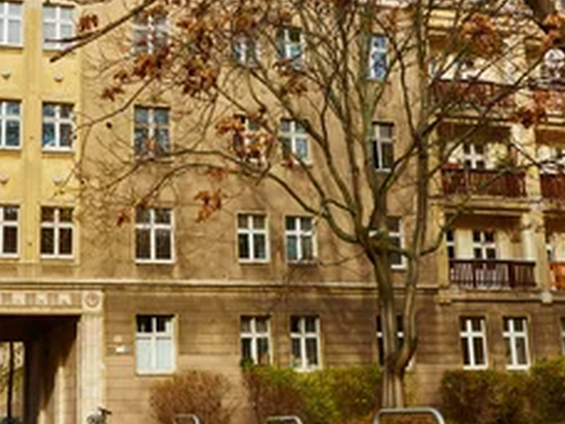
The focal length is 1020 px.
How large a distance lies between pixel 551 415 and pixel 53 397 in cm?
1592

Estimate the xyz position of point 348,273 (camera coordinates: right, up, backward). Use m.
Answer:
(2.12, -2.01, -34.11)

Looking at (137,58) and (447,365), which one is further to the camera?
(447,365)

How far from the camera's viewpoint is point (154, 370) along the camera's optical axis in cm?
3096

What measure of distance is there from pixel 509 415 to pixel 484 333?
350cm

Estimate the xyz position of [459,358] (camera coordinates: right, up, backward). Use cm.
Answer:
(583, -482, -3503)

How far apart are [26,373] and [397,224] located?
14.7 m

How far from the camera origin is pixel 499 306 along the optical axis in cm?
3624

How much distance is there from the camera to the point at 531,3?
10557mm

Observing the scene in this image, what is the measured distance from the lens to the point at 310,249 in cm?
3398

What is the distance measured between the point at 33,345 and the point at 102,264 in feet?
23.6

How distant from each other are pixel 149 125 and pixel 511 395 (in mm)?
14129

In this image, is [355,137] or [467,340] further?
[467,340]

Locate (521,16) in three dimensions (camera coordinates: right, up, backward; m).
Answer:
(4.53, 3.75, -19.76)

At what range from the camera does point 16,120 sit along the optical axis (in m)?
30.9

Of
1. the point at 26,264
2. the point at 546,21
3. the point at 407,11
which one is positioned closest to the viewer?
the point at 546,21

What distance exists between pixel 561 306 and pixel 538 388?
186 inches

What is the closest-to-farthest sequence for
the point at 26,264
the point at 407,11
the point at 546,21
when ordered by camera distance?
the point at 546,21
the point at 407,11
the point at 26,264

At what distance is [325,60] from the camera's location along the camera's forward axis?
29.3 meters

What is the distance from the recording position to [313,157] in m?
34.3

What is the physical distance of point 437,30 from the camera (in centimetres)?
3253

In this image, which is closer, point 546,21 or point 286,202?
point 546,21

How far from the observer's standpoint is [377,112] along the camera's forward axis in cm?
3576
